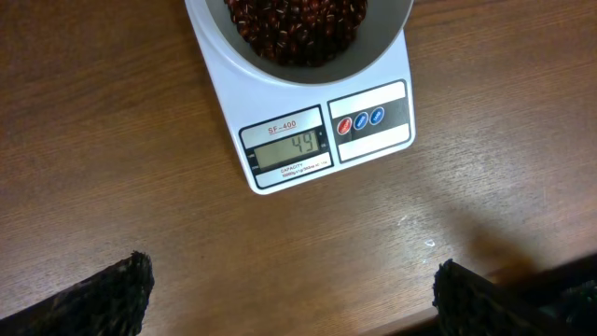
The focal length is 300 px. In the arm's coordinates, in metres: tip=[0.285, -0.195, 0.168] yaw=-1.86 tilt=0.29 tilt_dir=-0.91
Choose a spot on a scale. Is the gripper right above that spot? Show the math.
Scale: pixel (318, 119)
Where the gripper would land: (265, 166)
Offset right in the picture ~ 0.043 m
Offset up in the picture ~ 0.038 m
Picture right, in the arm's axes = (cos(yaw), sin(yaw)) = (cos(-1.86), sin(-1.86)) = (-0.285, -0.958)
Picture up, in the arm's axes = (-sin(yaw), cos(yaw)) = (0.958, -0.285)
Move = offset right * picture right + offset up * picture up = 0.043 * (-0.285, -0.958) + 0.038 * (0.958, -0.285) = (0.024, -0.052) m
Goal = tip + move = (0.285, -0.195) + (0.024, -0.052) = (0.309, -0.247) m
Distance to move = sqrt(0.024**2 + (-0.052)**2) = 0.057 m
Lined up (within 0.02 m)? 0.057 >= 0.02, so no
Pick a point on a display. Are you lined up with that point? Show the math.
Display: pixel (293, 147)
Where the gripper would land: (265, 166)
Offset right in the picture ~ 0.023 m
Offset up in the picture ~ 0.015 m
Picture right, in the arm's axes = (cos(yaw), sin(yaw)) = (cos(-1.86), sin(-1.86)) = (-0.285, -0.958)
Picture up, in the arm's axes = (-sin(yaw), cos(yaw)) = (0.958, -0.285)
Move = offset right * picture right + offset up * picture up = 0.023 * (-0.285, -0.958) + 0.015 * (0.958, -0.285) = (0.008, -0.026) m
Goal = tip + move = (0.285, -0.195) + (0.008, -0.026) = (0.293, -0.221) m
Distance to move = sqrt(0.008**2 + (-0.026)**2) = 0.027 m
Lined up (within 0.02 m)? 0.027 >= 0.02, so no
